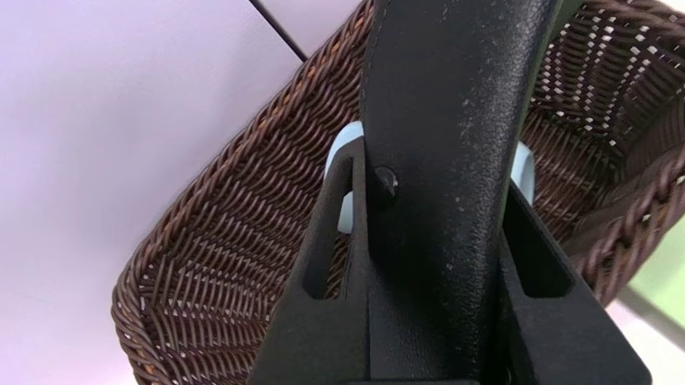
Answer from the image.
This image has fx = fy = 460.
straight-line distance the basket at <222, 256> to the spot at <650, 211>: 23.6 centimetres.
straight-line distance the spot at <570, 164> to the pouch at <452, 56>: 22.7 centimetres.
straight-line distance the spot at <683, 108> to the spot at <97, 234>: 29.8 centimetres.
straight-line distance the spot at <156, 360> to the spot at <227, 82>: 14.7 centimetres.
camera range to the basket at <222, 256>: 30.0 centimetres.
